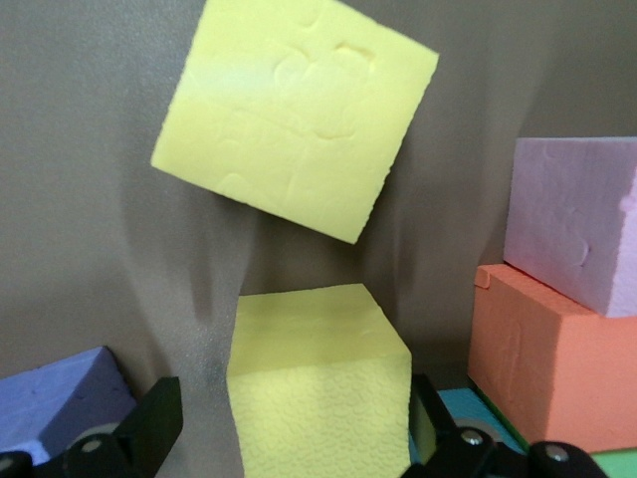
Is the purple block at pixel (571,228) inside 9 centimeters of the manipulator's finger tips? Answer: No.
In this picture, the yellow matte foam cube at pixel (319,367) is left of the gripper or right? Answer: Looks like right.
